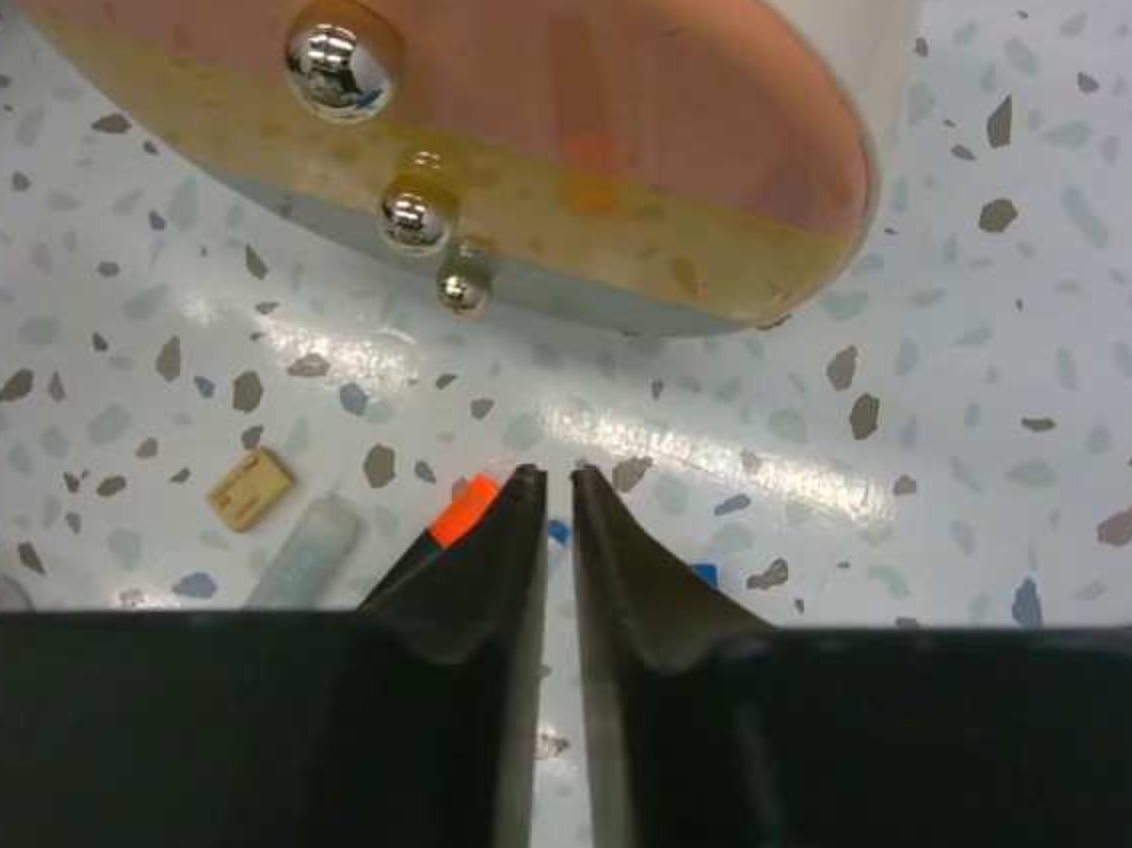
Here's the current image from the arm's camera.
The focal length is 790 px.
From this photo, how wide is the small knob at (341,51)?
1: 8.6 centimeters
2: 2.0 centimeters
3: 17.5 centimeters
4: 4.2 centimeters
2
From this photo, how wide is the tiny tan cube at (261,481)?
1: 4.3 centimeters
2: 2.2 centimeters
2
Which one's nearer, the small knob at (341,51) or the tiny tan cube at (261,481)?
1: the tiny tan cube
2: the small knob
2
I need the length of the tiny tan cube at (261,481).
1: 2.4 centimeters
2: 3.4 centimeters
2
